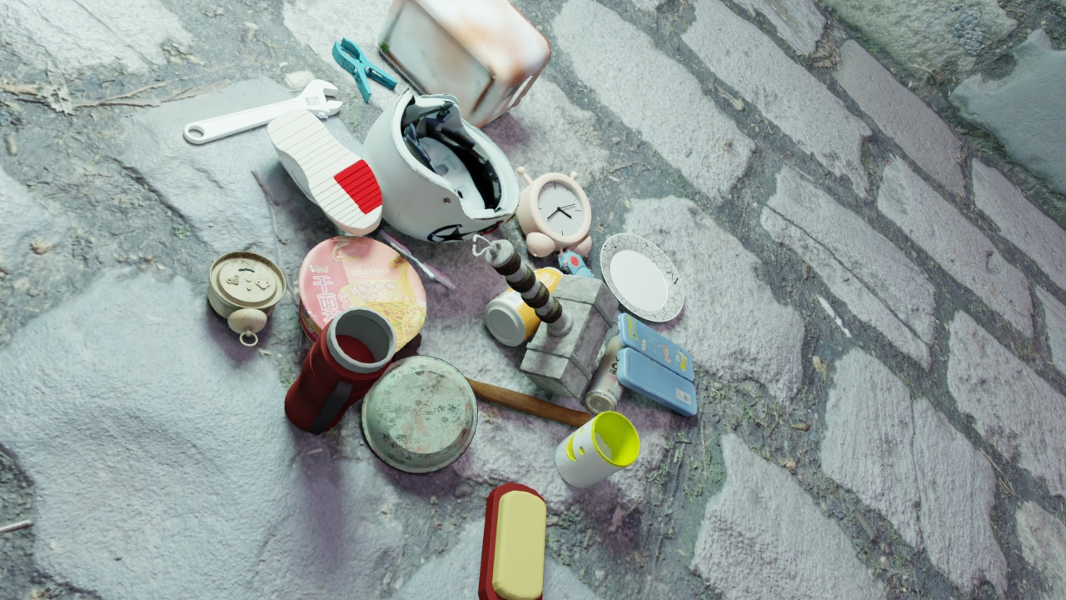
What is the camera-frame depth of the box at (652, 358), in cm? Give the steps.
Edge pixels: (619, 314), (694, 415)
Actual size across the line of sight ≈ 21.0 cm
Size in pixels = √((694 − 619)² + (415 − 314)²) = 126 px
Focal length ≈ 760 px
Distance = focal length × actual size ÷ size in pixels = 760 × 21.0 ÷ 126 = 126.7 cm
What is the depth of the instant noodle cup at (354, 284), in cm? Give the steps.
Edge pixels: (298, 294), (426, 294)
Actual size across the line of sight ≈ 17.5 cm
Size in pixels = 426 − 298 = 128 px
Distance = focal length × actual size ÷ size in pixels = 760 × 17.5 ÷ 128 = 103.9 cm
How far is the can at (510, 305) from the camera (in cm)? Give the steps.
Edge pixels: (486, 328), (563, 274)
Actual size across the line of sight ≈ 14.7 cm
Size in pixels = √((563 − 486)² + (328 − 274)²) = 94 px
Distance = focal length × actual size ÷ size in pixels = 760 × 14.7 ÷ 94 = 118.9 cm
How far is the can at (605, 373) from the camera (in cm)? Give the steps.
Edge pixels: (620, 340), (589, 411)
Actual size across the line of sight ≈ 12.6 cm
Size in pixels = √((620 − 589)² + (411 − 340)²) = 77 px
Distance = focal length × actual size ÷ size in pixels = 760 × 12.6 ÷ 77 = 124.4 cm
